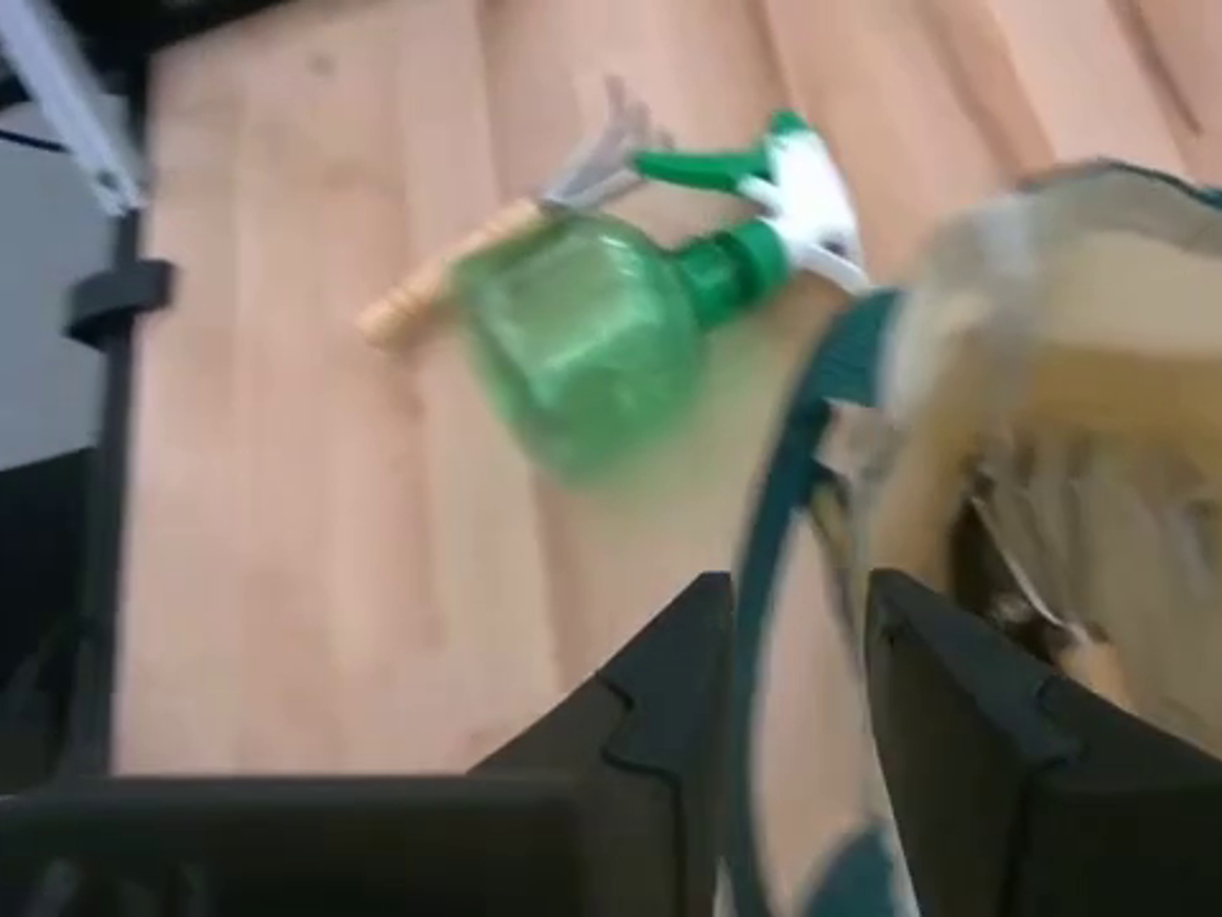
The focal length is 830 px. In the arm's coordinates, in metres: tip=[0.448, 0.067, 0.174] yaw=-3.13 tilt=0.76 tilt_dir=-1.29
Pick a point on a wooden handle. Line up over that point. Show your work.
Wooden handle: at (406, 306)
Spot straight below the gripper: (892, 709)
Offset right in the image ≈ -0.189 m
Offset up in the image ≈ 0.165 m
Image right, in the arm's axes = (cos(yaw), sin(yaw)) = (cos(-3.13), sin(-3.13)) = (-1.000, -0.012)
Image up, in the arm's axes = (-sin(yaw), cos(yaw)) = (0.012, -1.000)
Move = offset right × image right + offset up × image up = -0.189 × (-1.000, -0.012) + 0.165 × (0.012, -1.000) = (0.191, -0.163) m
Goal = tip + move = (0.448, 0.067) + (0.191, -0.163) = (0.639, -0.096) m
Distance to move = √(0.191² + (-0.163)²) = 0.251 m
Lined up to begin with (within 0.02 m)? 0.251 ≥ 0.02, so no
